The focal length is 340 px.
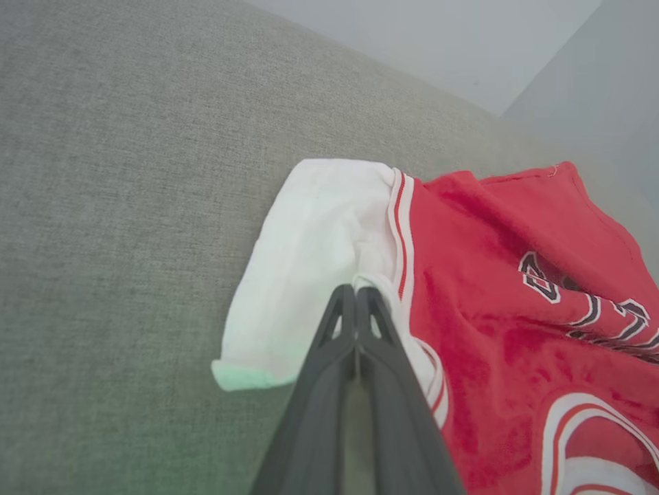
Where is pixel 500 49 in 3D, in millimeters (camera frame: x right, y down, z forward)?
(307, -359, 573)

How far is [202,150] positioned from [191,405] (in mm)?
118

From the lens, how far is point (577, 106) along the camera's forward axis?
75.6 cm

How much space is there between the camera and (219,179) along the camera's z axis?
17.1 cm

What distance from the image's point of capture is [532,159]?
0.332 meters

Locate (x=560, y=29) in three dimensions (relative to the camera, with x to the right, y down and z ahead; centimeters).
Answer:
(41.2, -39.1, 54.9)

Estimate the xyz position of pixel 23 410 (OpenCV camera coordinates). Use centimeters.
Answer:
(-9.4, 5.0, 10.9)

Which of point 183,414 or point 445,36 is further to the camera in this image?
point 445,36

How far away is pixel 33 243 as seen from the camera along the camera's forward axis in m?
0.129

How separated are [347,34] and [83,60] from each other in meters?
0.455

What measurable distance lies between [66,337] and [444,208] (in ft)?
0.627

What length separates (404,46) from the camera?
55.6 centimetres

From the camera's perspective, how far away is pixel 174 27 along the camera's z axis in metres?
0.227

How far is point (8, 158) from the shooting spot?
0.141 metres

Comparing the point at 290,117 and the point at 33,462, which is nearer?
the point at 33,462

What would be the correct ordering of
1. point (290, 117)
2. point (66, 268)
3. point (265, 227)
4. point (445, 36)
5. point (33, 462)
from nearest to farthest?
point (33, 462)
point (66, 268)
point (265, 227)
point (290, 117)
point (445, 36)

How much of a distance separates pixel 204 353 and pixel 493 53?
69.0 centimetres

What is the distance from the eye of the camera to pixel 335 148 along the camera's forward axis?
0.699 feet

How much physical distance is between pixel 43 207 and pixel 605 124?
3.602 ft

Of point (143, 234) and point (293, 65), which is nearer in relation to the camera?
point (143, 234)

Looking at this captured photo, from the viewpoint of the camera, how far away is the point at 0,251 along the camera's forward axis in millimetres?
125

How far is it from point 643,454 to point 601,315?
8.4 cm

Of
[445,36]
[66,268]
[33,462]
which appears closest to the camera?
[33,462]
